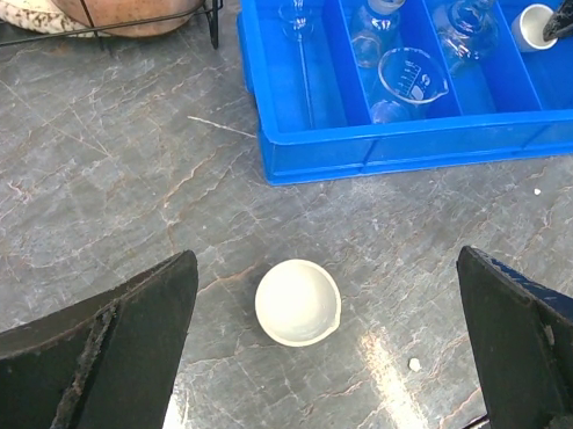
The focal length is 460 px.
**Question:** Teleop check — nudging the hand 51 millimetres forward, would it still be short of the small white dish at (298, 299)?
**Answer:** yes

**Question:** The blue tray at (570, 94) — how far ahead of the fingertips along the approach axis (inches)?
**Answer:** 12.2 inches

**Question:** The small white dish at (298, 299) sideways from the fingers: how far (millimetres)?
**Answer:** 24 millimetres to the left

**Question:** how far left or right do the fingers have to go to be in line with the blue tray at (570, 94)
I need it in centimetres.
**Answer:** 25.2 centimetres to the right

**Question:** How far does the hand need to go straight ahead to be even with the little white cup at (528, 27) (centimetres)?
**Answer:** 34.3 centimetres

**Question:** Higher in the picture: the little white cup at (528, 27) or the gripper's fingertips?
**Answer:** the little white cup at (528, 27)

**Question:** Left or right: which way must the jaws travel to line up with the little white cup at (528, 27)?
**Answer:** right

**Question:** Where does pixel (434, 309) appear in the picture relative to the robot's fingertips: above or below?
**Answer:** below

